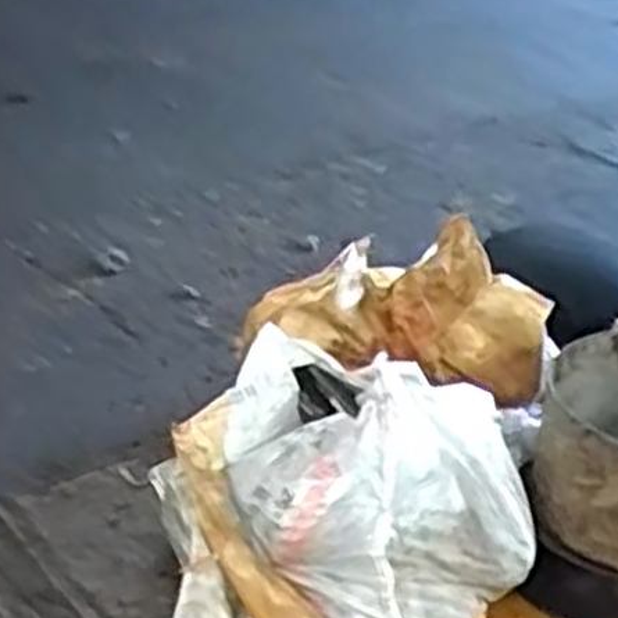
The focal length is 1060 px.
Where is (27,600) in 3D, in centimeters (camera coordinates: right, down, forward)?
(-35.2, 36.3, 127.6)

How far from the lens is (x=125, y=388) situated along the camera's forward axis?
1.68 meters

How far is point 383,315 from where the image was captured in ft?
4.75

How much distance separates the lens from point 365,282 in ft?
4.92

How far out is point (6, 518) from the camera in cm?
138.4

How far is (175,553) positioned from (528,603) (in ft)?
1.53

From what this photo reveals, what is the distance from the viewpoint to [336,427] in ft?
4.24

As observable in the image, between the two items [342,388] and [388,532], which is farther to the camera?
[342,388]

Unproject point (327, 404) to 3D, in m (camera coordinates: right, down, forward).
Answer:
(0.023, 0.127, 1.398)

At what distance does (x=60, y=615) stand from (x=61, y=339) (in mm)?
621

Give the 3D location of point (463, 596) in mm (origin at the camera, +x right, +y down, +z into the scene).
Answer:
(184, 344, 1258)

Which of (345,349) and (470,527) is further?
(345,349)

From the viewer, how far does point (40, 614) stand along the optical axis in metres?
1.26

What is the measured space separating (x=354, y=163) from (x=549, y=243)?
0.99m

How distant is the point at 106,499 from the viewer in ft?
4.82

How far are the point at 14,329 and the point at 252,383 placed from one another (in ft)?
2.14

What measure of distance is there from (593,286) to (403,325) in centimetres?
44.1

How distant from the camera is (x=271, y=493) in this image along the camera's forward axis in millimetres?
1233

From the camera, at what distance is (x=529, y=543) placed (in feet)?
4.38

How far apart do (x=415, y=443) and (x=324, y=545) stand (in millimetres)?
165
